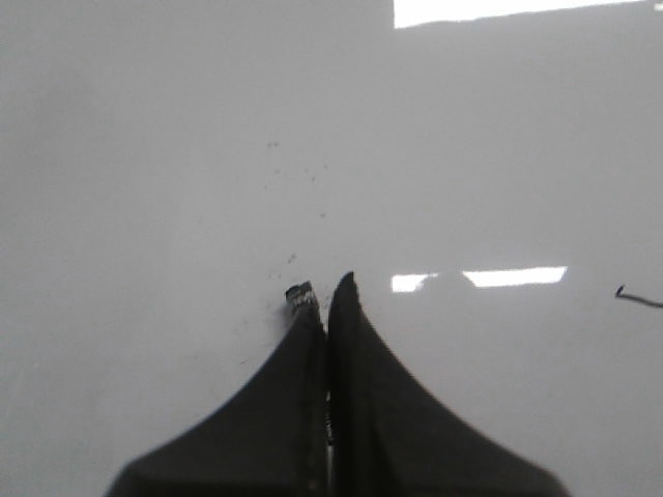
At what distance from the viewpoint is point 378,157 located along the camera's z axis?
394 millimetres

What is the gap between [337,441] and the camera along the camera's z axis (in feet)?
0.305

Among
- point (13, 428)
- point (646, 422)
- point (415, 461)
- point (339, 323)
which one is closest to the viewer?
point (415, 461)

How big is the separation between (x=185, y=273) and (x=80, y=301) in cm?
8.3

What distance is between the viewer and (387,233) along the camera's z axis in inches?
15.10

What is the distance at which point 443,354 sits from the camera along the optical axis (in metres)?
0.366

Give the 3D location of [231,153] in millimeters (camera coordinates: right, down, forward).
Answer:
(-80, -57, 402)

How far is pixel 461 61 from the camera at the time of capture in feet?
1.323

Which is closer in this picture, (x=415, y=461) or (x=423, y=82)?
(x=415, y=461)

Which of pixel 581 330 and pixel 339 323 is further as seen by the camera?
pixel 581 330

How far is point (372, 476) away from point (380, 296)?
0.308 metres

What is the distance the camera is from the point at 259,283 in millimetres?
383

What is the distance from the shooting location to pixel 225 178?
1.309 ft

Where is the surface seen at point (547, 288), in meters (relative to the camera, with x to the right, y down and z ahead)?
(0.155, 0.045, 0.369)

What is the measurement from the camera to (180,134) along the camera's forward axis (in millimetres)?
408

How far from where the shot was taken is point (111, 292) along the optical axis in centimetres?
38.9

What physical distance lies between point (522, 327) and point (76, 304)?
332 mm

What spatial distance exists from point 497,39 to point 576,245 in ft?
0.562

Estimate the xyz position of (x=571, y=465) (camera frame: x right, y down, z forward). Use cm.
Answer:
(16.3, 16.3, 34.9)

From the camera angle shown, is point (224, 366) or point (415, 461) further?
point (224, 366)

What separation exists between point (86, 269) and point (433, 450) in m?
0.385

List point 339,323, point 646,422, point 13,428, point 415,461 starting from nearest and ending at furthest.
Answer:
point 415,461 → point 339,323 → point 646,422 → point 13,428

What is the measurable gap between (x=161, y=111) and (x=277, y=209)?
0.413 ft
